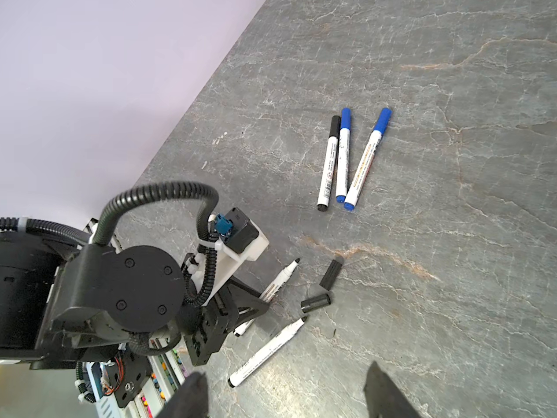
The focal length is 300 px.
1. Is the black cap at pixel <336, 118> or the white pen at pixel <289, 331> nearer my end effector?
the white pen
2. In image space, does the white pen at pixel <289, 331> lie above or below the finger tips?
above
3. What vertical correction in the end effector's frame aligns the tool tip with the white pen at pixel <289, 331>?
184 mm down
